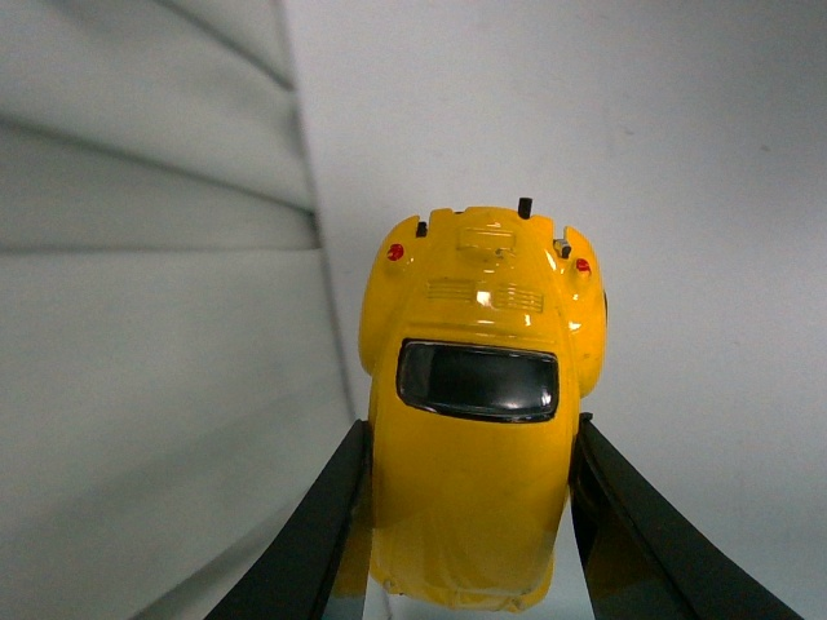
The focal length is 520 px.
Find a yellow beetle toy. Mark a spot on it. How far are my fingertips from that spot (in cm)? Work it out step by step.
Where the fingertips would meet: pixel (458, 426), depth ~ 10.2 cm
Yellow beetle toy: pixel (481, 399), depth ~ 8.2 cm
Forward = object depth - fingertip depth = 8.2 - 10.2 = -2.0 cm
Right of the fingertips ~ 0.2 cm
Down from the fingertips ~ -0.8 cm
Total distance = sqrt(forward**2 + right**2 + down**2) = sqrt((-2.0)**2 + 0.2**2 + (-0.8)**2) = 2.2 cm
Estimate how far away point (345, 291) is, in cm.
30.6
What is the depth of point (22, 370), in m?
0.142
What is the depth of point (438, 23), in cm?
25.9
